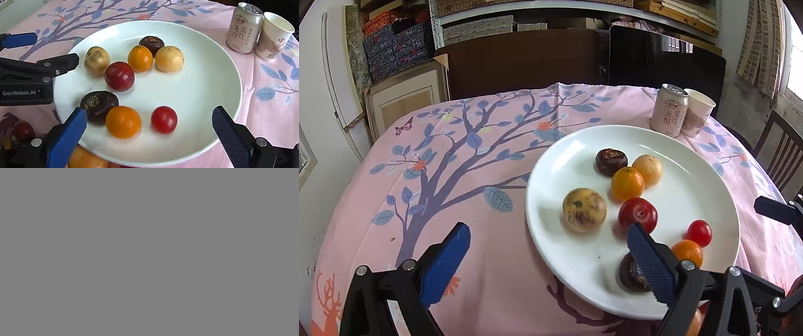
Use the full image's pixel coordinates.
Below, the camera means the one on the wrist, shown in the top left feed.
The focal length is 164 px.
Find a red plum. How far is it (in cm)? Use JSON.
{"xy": [119, 76], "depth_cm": 19.7}
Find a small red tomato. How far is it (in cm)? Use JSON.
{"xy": [164, 119], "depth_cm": 16.1}
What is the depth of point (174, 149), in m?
0.151
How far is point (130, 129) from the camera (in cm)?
15.2
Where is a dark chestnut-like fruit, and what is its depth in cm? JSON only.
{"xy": [98, 103], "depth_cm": 17.8}
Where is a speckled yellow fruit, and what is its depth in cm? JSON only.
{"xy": [97, 60], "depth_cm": 22.0}
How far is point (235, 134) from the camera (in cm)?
7.5
